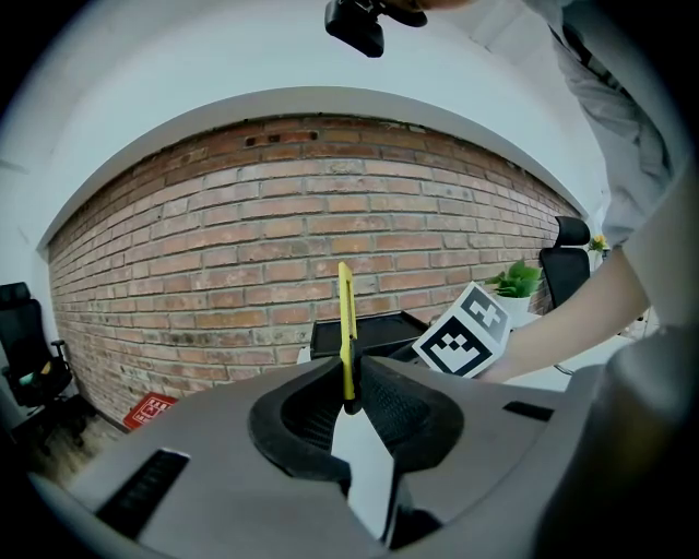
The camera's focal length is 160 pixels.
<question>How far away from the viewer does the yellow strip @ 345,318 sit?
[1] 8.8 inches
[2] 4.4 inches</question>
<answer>2</answer>
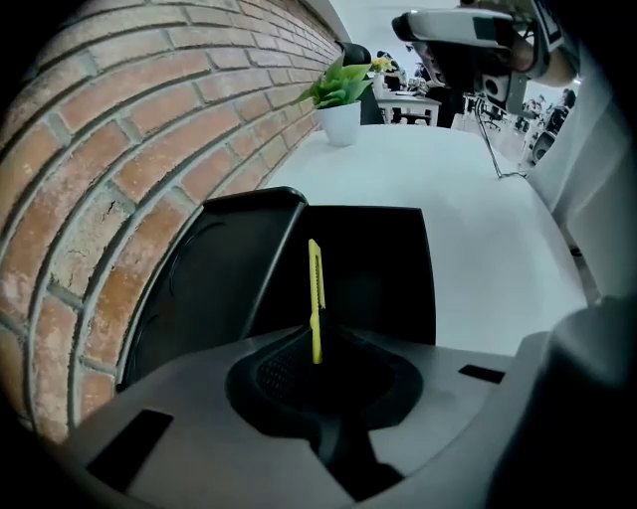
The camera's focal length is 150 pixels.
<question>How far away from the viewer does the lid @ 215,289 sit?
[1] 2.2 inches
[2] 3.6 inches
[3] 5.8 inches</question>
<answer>2</answer>
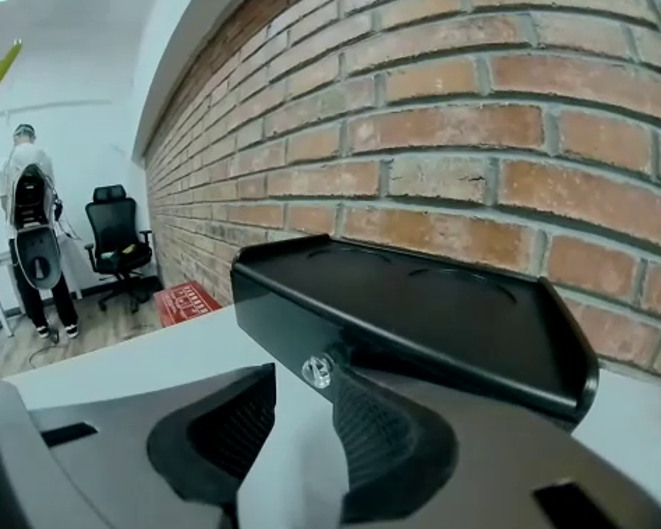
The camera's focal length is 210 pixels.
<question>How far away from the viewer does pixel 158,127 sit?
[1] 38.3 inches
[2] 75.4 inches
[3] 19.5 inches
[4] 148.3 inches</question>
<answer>1</answer>
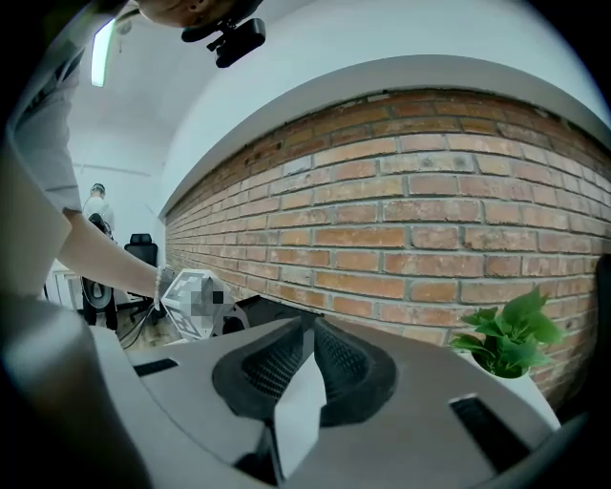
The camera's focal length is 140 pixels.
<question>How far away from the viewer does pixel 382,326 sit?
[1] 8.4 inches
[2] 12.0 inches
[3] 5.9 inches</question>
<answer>2</answer>
